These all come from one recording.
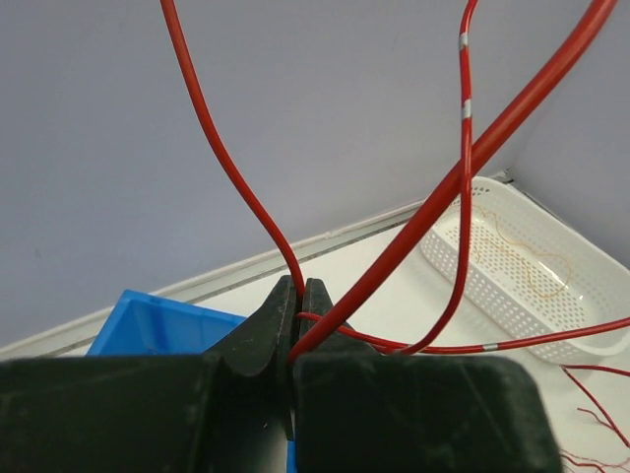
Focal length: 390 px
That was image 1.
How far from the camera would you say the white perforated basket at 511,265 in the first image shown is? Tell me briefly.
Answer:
710 mm.
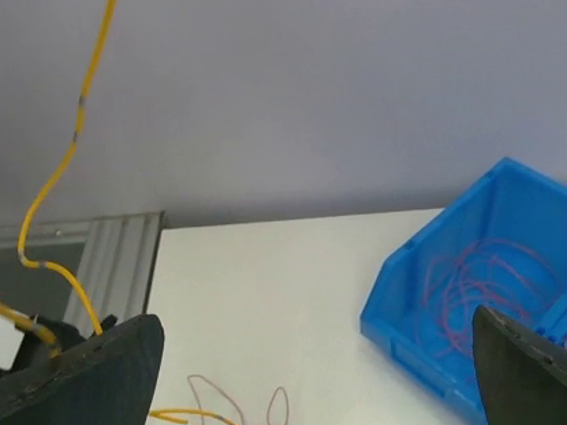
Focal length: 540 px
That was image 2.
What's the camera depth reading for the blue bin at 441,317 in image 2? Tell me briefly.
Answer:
Its depth is about 569 mm.
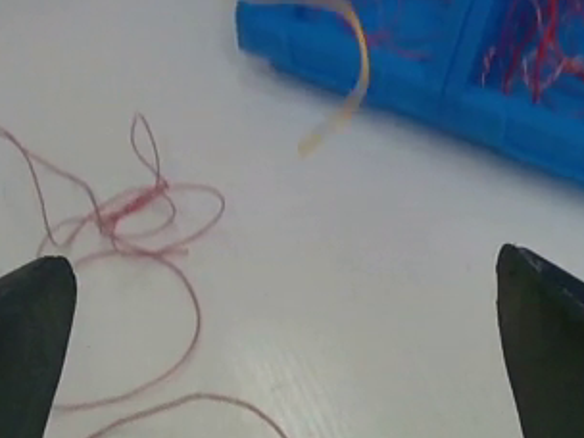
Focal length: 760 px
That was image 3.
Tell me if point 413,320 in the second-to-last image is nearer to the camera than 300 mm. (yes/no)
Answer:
no
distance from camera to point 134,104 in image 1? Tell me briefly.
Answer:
The depth is 356 mm.
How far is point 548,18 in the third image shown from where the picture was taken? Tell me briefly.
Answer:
544 mm from the camera.
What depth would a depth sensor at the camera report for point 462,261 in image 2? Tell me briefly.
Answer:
About 610 mm from the camera.
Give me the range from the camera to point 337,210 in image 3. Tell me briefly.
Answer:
I'd say 476 mm.
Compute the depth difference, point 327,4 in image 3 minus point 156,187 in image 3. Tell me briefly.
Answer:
Point 327,4 in image 3 is 88 mm farther back.
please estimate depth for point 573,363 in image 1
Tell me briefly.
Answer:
Depth: 555 mm.
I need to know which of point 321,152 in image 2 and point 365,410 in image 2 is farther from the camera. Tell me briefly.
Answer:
Farther: point 321,152 in image 2
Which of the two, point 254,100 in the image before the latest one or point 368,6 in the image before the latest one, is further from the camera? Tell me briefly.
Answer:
Point 254,100 in the image before the latest one is further away.
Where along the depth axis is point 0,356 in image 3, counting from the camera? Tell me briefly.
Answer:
Depth: 116 mm.
